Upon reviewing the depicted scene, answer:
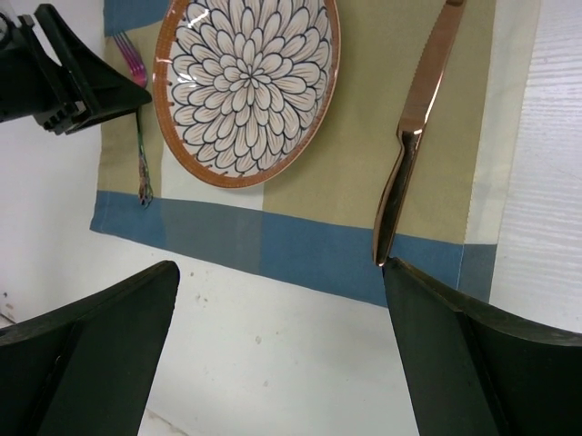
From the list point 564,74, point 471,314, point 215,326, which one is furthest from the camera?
point 215,326

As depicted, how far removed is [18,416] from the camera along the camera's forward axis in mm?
65

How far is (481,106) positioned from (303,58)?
0.476 feet

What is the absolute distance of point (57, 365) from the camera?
0.074 metres

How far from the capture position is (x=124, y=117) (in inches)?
17.22

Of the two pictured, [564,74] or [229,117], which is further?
[229,117]

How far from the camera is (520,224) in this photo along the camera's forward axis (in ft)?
0.777

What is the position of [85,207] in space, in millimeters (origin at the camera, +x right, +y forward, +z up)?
(-295, 509, 19)

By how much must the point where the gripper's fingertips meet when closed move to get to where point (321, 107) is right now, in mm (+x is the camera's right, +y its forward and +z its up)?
(27, 122, 104)

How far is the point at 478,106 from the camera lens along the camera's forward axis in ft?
0.791

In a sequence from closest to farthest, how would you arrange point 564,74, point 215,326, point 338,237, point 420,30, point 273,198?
1. point 564,74
2. point 420,30
3. point 338,237
4. point 273,198
5. point 215,326

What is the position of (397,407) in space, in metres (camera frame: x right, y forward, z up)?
(0.087, 0.294, -0.154)

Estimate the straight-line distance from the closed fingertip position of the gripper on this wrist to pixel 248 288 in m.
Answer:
0.225

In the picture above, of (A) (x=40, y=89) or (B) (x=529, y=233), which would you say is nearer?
(B) (x=529, y=233)

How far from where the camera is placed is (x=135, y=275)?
0.404ft

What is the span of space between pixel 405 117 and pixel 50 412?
262 mm

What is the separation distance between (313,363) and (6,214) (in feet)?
2.109

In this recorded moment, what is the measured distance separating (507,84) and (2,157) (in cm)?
77.7

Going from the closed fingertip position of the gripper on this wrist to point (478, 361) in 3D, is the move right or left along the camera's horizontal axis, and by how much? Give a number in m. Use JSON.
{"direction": "right", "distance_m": 0.044}

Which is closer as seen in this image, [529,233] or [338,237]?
[529,233]

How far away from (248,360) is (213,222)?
14.8 cm

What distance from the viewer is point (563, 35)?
216 mm

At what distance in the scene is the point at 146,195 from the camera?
1.378 feet

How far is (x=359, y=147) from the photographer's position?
11.28 inches

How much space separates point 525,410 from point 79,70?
1.282ft

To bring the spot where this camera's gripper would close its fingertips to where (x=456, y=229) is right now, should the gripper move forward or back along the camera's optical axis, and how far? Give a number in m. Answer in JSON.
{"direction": "forward", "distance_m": 0.106}

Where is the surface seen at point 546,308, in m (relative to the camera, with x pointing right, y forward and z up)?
(0.167, 0.233, -0.058)
